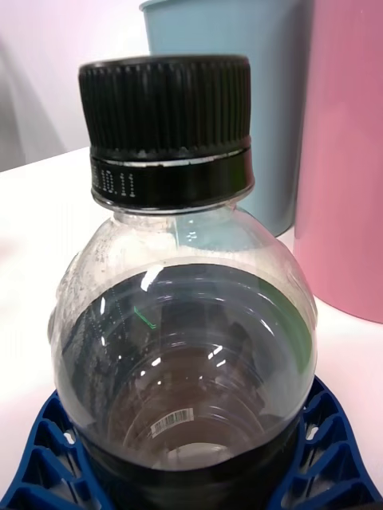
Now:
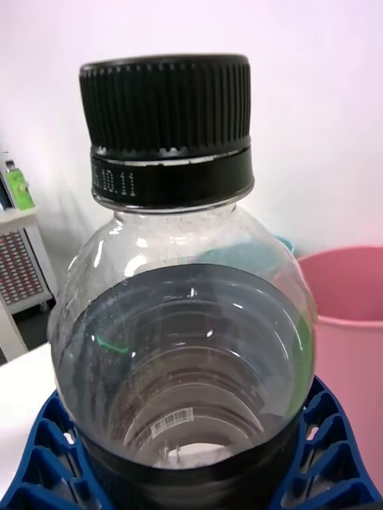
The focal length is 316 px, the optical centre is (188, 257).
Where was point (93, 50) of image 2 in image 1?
out of view
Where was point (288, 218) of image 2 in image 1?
out of view
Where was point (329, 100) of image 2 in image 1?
out of view
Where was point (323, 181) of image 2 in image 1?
out of view
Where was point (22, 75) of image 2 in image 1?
out of view
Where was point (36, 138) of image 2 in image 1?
out of view
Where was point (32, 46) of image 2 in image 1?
out of view
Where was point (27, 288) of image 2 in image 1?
out of view
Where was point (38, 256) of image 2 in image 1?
out of view
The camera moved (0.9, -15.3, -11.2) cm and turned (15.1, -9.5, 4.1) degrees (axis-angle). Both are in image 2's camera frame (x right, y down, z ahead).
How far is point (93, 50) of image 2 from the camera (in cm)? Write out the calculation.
Same point in image 1: out of view, so can't triangulate
Depth ≈ 68.9 cm
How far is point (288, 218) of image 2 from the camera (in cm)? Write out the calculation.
Same point in image 1: out of view, so can't triangulate
Depth ≈ 45.4 cm
